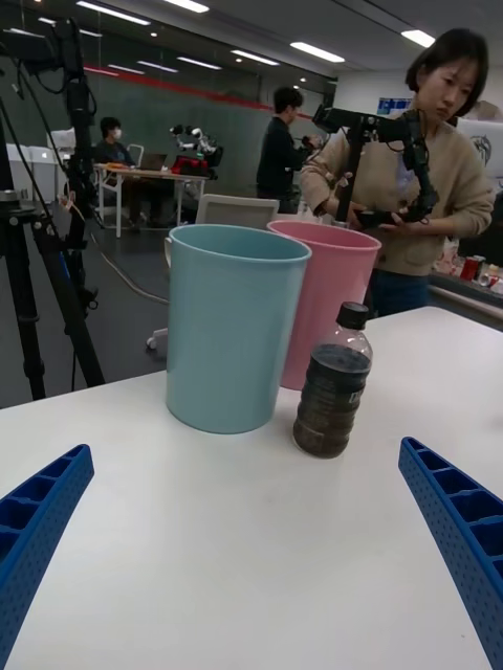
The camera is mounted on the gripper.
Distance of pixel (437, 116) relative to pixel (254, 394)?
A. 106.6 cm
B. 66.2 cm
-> A
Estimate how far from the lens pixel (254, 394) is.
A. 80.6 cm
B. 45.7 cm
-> B
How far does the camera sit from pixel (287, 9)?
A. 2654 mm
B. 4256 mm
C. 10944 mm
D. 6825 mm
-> B
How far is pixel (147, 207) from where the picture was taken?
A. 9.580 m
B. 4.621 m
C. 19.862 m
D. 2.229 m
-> B
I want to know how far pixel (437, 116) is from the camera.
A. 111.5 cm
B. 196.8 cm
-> A
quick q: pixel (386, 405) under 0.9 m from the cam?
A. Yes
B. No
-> A
